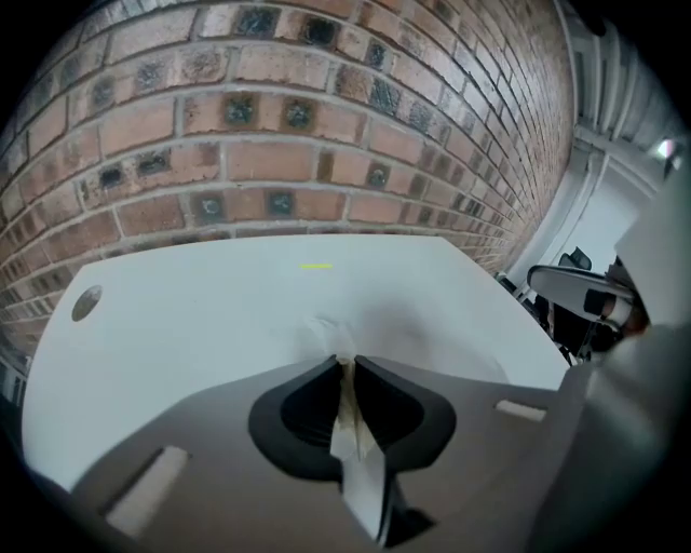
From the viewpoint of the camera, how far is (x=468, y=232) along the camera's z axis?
0.499 metres

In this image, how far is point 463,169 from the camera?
0.980 feet

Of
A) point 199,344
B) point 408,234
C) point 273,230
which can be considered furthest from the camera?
point 408,234

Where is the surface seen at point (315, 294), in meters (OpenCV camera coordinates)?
(-0.030, 0.020, 0.167)

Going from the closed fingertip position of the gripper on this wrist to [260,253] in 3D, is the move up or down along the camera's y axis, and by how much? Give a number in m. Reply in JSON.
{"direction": "up", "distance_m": 0.082}

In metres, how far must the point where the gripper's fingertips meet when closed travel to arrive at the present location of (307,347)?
0.041

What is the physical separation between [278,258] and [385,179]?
221 millimetres

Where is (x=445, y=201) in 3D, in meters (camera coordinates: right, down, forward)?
(0.254, -0.185, 0.349)

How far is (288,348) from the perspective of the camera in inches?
4.68

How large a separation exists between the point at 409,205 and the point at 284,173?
25.2 centimetres

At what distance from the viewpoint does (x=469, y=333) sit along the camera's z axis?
0.544 ft

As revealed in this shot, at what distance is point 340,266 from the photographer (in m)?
0.212

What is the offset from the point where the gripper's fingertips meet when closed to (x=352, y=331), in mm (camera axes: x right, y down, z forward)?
(0, -2, 33)

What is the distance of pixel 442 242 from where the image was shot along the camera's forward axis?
0.391m

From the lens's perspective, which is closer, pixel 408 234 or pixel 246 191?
pixel 246 191

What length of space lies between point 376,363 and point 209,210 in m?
0.259

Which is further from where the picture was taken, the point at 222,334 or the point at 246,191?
the point at 246,191

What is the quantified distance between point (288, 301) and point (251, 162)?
17.7 centimetres

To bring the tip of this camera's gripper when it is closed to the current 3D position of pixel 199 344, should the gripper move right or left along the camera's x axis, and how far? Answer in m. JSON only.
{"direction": "left", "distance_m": 0.124}

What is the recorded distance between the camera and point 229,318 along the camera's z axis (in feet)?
0.405

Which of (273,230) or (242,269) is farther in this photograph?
(273,230)

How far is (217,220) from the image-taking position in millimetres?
187

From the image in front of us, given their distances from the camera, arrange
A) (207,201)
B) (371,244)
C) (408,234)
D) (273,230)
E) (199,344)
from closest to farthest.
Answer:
(199,344), (207,201), (273,230), (371,244), (408,234)

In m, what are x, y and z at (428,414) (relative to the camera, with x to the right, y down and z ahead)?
(0.027, 0.045, 0.040)

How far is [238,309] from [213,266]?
0.248ft

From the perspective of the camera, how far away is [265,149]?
159mm

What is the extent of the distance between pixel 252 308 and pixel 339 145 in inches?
9.11
